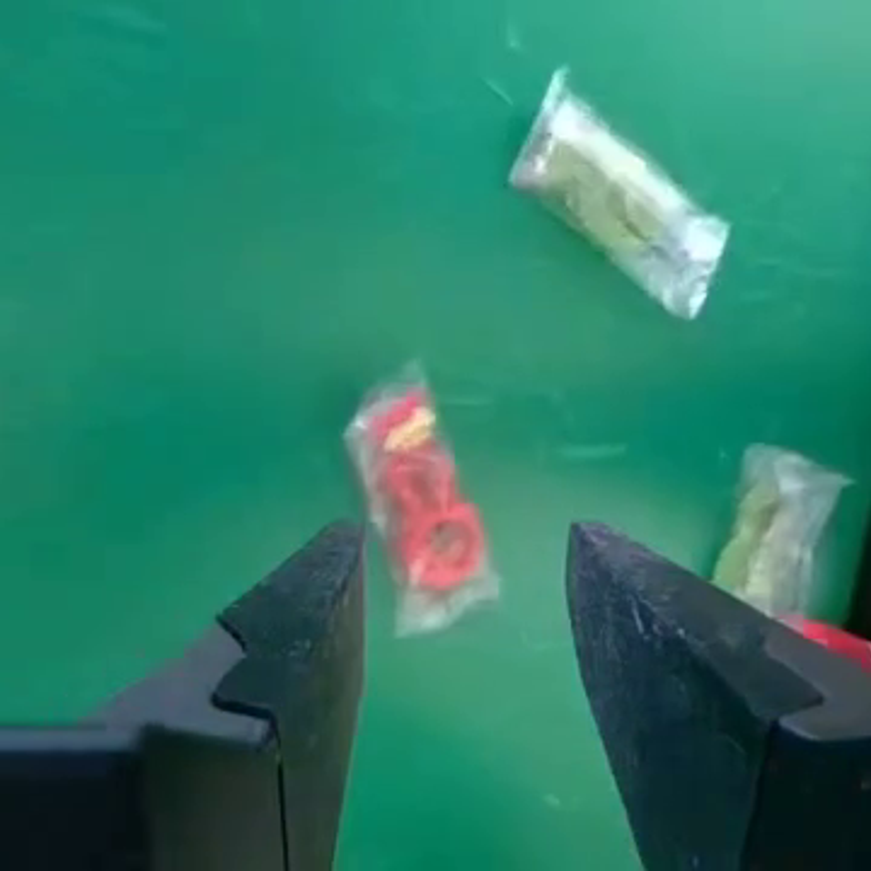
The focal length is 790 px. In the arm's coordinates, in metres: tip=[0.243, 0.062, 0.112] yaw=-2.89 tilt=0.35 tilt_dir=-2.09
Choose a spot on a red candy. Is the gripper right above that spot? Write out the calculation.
Red candy: at (417, 504)
Going straight down, the gripper lands at: (343, 450)
Gap right in the image ≈ 0.021 m
Gap up in the image ≈ -0.016 m
Image right, in the arm's axes = (cos(yaw), sin(yaw)) = (cos(-2.89), sin(-2.89)) = (-0.969, -0.249)
Image up, in the arm's axes = (-sin(yaw), cos(yaw)) = (0.249, -0.969)
Move = gap right × image right + gap up × image up = 0.021 × (-0.969, -0.249) + (-0.016) × (0.249, -0.969) = (-0.024, 0.010) m
New position = tip + move = (0.243, 0.062) + (-0.024, 0.010) = (0.219, 0.072) m
Distance to move = √((-0.024)² + 0.010²) = 0.026 m
Lined up (within 0.02 m)? 0.026 ≥ 0.02, so no
